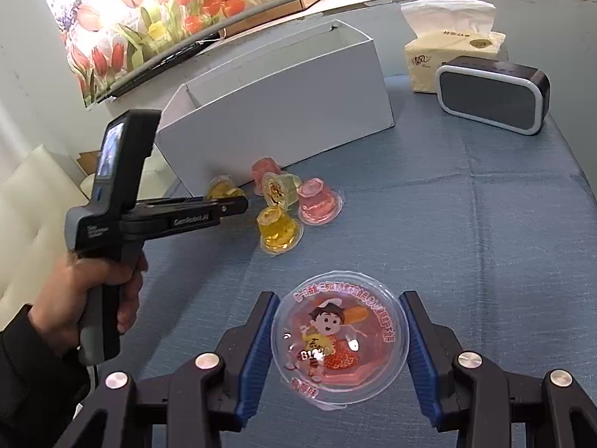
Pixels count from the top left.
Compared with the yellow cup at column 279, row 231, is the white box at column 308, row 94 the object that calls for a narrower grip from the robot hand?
no
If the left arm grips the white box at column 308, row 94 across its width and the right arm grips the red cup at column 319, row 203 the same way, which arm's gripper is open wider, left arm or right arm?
left arm
